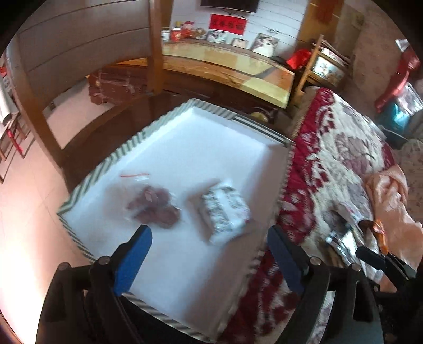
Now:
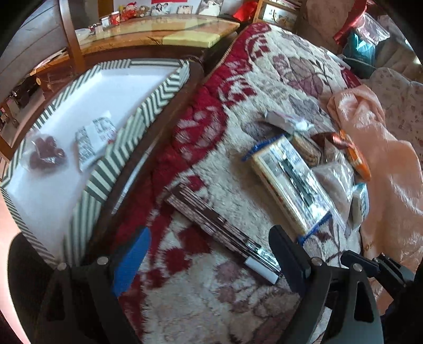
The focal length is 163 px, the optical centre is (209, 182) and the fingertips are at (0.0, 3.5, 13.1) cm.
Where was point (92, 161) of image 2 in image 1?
[229, 237]
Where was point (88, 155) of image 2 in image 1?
[224, 230]
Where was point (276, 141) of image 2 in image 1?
[346, 235]
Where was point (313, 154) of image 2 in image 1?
[362, 242]
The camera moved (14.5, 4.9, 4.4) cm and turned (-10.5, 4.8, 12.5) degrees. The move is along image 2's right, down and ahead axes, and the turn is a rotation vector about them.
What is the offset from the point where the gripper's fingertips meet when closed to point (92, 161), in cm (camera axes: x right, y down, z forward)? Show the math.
Match in image 1: (229, 237)
Lens distortion: too large to triangulate
Depth ≈ 14.5 cm
Right of the camera ≈ -12.9 cm
Down from the camera ≈ -2.3 cm
From the fingertips = (right, down, depth) - fingertips = (-12.9, -2.3, 14.5) - (0.0, 3.5, 13.1) = (-12.9, -5.8, 1.4) cm
Between the fingers? no
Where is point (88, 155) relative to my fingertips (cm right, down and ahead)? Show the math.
Match in image 1: (224, 230)
Lens distortion: too large to triangulate
Depth ≈ 14.2 cm
Right of the camera ≈ -13.4 cm
Down from the camera ≈ -3.0 cm
From the fingertips = (right, down, depth) - fingertips = (-13.4, -3.0, 14.2) - (0.0, 3.5, 13.1) = (-13.4, -6.5, 1.1) cm
Between the fingers? no
